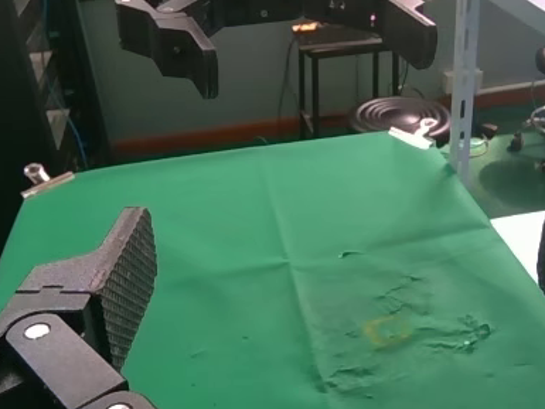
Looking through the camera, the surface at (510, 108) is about 259.2 cm away.
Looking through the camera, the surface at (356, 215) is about 76.3 cm away.
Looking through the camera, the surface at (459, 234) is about 71.6 cm away.
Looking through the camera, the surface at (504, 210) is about 204.2 cm away.
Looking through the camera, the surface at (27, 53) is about 163.6 cm away.
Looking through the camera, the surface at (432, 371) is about 55.6 cm away.
